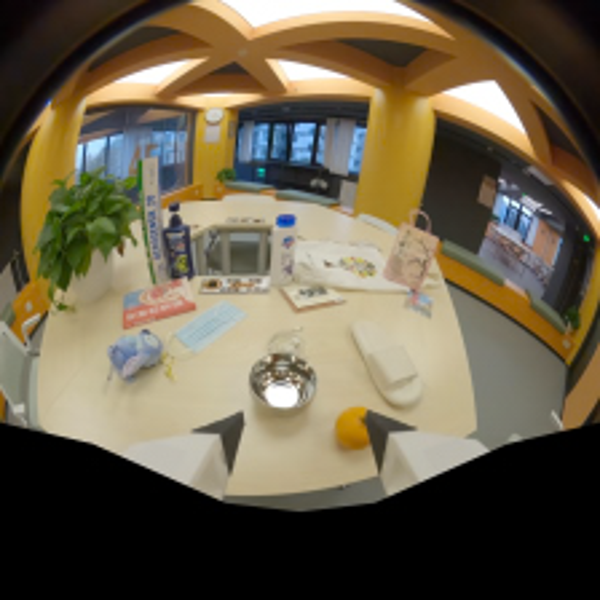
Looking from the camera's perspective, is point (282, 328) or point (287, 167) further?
point (287, 167)

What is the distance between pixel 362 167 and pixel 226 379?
120.16 inches

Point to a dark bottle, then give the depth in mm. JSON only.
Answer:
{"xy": [178, 245], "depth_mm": 594}

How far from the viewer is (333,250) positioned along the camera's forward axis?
37.62 inches

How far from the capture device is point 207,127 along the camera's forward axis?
3627 mm

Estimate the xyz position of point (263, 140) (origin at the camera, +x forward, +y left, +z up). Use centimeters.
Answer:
(512.7, 97.2, 431.8)

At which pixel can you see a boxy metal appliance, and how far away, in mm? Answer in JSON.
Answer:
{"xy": [237, 250], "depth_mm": 1576}

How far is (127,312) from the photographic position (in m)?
0.505

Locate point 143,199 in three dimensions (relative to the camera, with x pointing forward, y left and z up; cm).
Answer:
(48.2, 42.5, 27.7)

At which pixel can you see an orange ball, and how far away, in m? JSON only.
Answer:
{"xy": [352, 427], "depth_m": 0.312}

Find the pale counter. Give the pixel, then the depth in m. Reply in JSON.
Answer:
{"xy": [443, 403], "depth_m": 0.406}

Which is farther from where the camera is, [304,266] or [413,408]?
[304,266]

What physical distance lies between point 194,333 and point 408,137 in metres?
3.044

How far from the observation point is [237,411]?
1.208 ft

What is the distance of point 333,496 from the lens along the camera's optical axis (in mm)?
813

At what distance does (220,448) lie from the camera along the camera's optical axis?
0.284ft

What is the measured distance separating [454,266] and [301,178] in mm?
4124

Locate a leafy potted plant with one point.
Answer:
(84, 231)

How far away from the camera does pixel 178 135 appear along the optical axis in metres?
3.410

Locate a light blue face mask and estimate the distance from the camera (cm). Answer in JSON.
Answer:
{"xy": [210, 325], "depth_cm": 52.9}

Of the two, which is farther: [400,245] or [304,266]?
[400,245]

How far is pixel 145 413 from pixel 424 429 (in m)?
0.524

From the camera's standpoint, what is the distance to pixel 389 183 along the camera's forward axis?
99.21 inches
